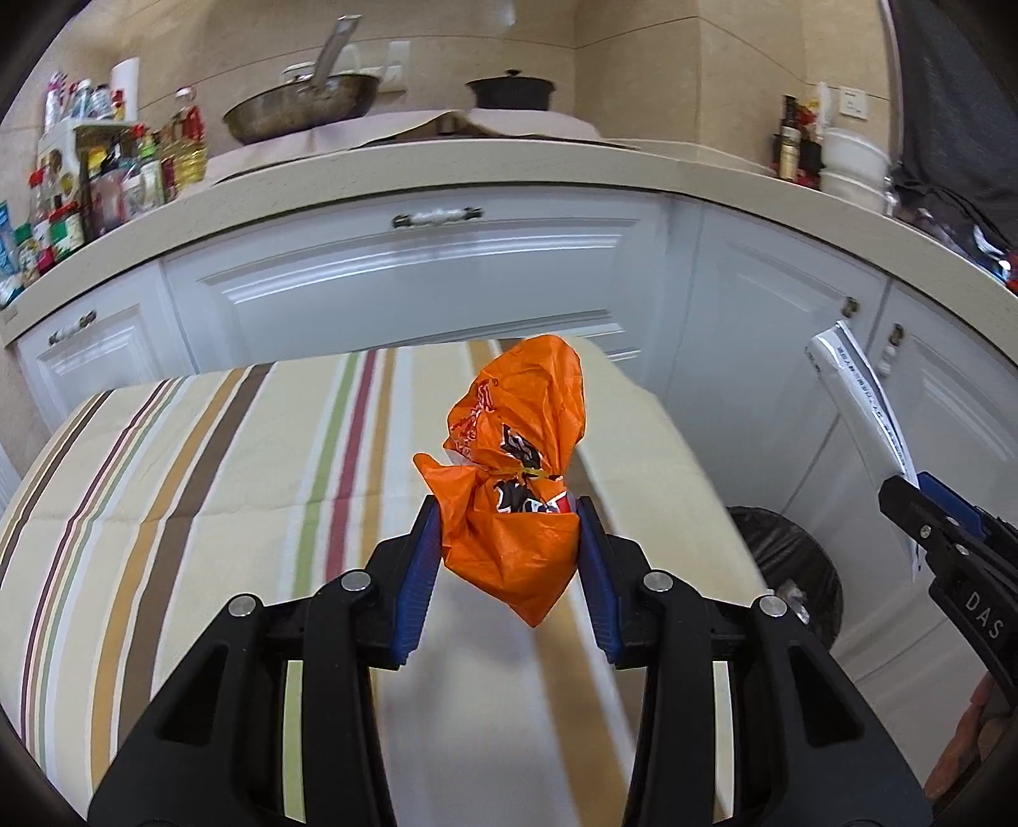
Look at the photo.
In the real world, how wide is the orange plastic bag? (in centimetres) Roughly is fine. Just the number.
5
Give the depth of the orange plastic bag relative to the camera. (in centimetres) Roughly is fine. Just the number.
11
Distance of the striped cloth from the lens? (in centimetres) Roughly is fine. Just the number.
14
